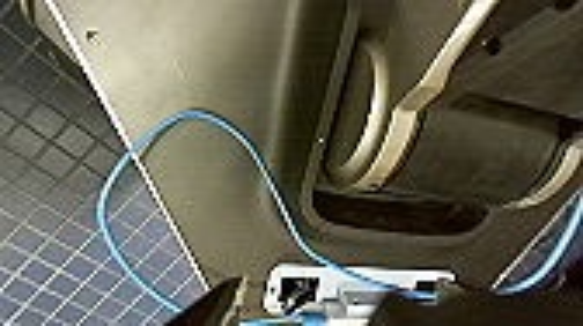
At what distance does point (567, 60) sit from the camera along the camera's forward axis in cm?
15.6

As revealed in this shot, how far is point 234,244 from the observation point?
0.957 feet

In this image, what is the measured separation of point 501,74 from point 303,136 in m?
0.14

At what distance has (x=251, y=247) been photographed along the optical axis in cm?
29.7

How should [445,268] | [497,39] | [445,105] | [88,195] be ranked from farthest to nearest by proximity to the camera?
[88,195] > [445,268] > [445,105] > [497,39]

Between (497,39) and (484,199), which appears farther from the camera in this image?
(484,199)

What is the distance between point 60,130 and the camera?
52.1 cm

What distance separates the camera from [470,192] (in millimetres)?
240

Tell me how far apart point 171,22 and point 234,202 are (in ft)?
0.50

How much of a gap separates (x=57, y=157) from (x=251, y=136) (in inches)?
17.89

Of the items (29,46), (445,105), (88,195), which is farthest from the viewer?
(88,195)

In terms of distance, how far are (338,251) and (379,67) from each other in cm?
19.1

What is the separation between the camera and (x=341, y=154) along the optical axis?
23.2 centimetres

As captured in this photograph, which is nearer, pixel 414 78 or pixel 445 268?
pixel 414 78

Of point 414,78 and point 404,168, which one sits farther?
point 404,168

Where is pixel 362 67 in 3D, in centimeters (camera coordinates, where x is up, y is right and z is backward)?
(7.4, 5.4, -22.1)

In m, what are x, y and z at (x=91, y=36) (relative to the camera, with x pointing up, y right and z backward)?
(0.097, -0.140, -0.222)

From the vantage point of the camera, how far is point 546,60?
0.16 metres

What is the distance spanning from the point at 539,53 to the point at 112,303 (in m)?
0.80

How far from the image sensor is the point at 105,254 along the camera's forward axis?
620mm

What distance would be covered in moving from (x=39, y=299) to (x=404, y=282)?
27.61 inches

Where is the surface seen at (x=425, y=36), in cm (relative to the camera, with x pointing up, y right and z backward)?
(7.7, 7.9, -17.7)

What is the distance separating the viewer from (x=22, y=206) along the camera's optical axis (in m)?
0.55
